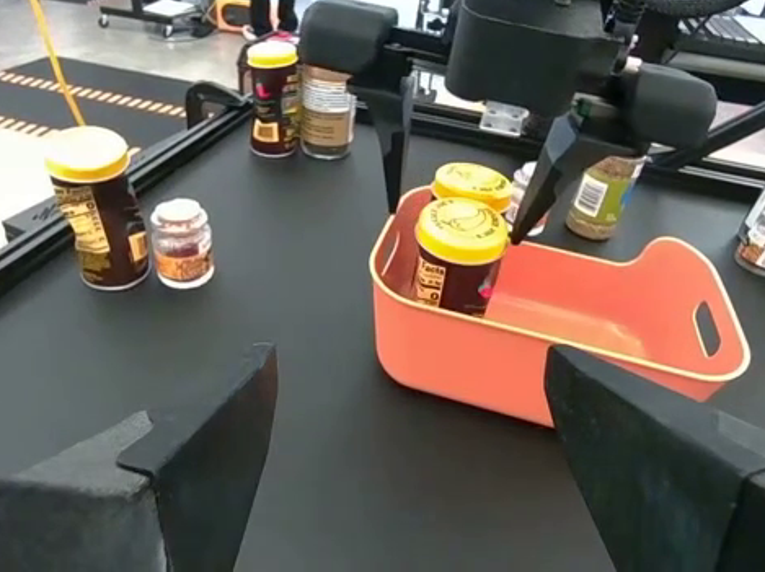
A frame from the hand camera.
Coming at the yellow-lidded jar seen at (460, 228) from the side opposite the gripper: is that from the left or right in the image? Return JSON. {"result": "right"}
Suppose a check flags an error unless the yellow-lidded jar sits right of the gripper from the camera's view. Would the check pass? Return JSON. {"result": "yes"}
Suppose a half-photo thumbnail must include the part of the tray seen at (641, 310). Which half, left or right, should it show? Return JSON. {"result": "right"}
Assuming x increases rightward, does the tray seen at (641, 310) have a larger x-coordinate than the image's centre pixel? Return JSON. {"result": "yes"}
